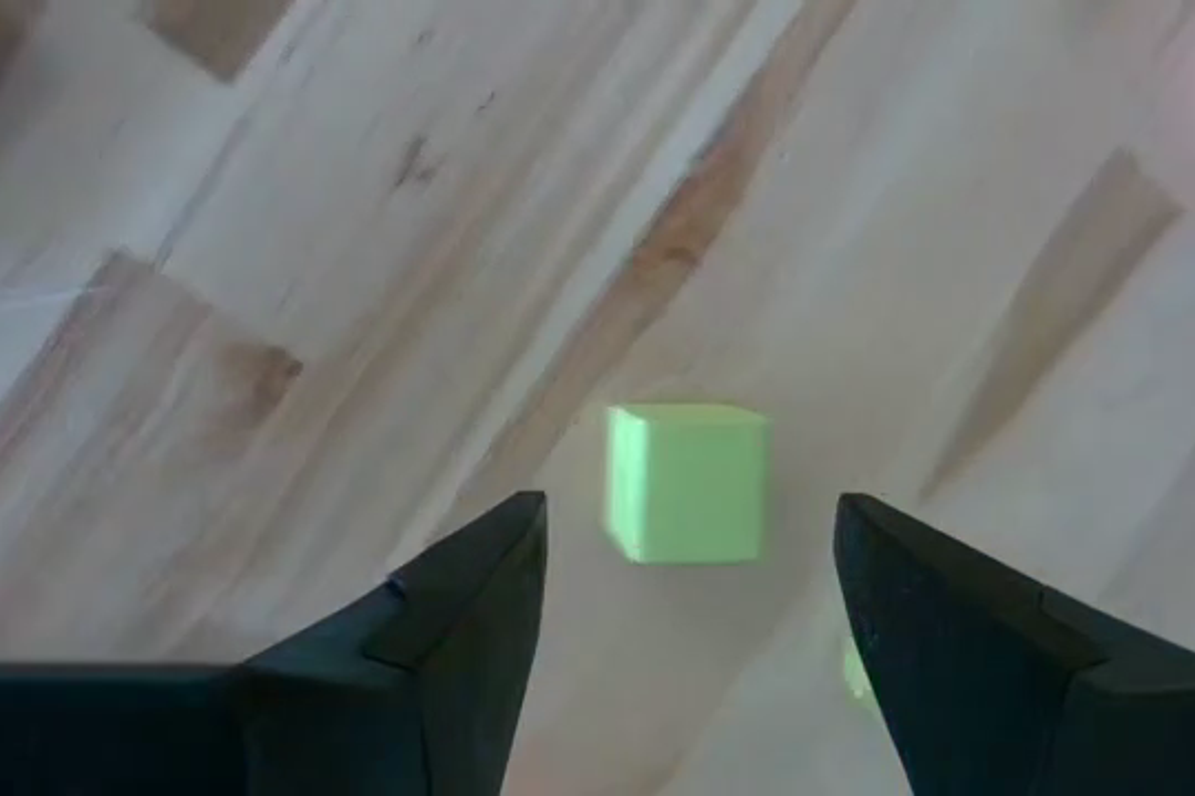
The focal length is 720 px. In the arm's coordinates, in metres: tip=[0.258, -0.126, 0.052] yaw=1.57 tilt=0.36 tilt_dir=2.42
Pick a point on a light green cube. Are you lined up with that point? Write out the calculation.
Light green cube: pixel (680, 529)
Where the gripper would land: (638, 480)
Gap right in the image ≈ 0.009 m
Gap up in the image ≈ -0.011 m
Image right, in the arm's axes = (cos(yaw), sin(yaw)) = (cos(1.57), sin(1.57)) = (0.001, 1.000)
Image up, in the arm's axes = (-sin(yaw), cos(yaw)) = (-1.000, 0.001)
Move = gap right * image right + gap up * image up = 0.009 * (0.001, 1.000) + (-0.011) * (-1.000, 0.001) = (0.011, 0.009) m
New position = tip + move = (0.258, -0.126) + (0.011, 0.009) = (0.269, -0.117) m
Distance to move = sqrt(0.011^2 + 0.009^2) = 0.014 m
Lined up (within 0.02 m)? 0.014 < 0.02, so yes
